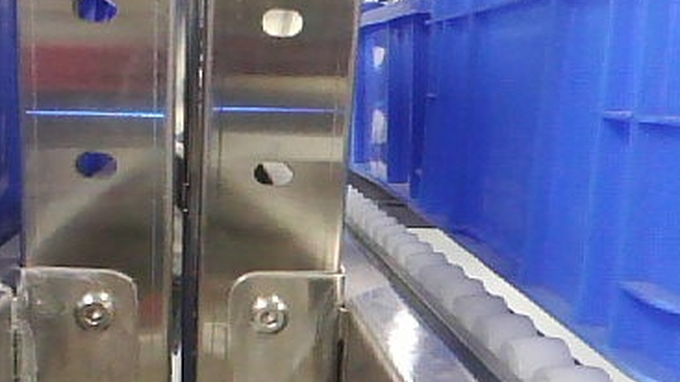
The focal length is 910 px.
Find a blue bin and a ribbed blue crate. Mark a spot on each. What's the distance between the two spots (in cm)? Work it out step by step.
Blue bin: pixel (390, 75), depth: about 72.2 cm
Ribbed blue crate: pixel (632, 112), depth: about 29.7 cm
Offset in the image plane: about 7.1 cm
Depth offset = 72.2 - 29.7 = 42.5 cm
Straight-line distance = sqrt(offset in the image plane^2 + depth offset^2) = sqrt(7.1^2 + 42.5^2) = 43.1 cm
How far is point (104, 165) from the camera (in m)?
0.245
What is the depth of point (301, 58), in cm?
25.3
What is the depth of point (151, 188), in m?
0.264
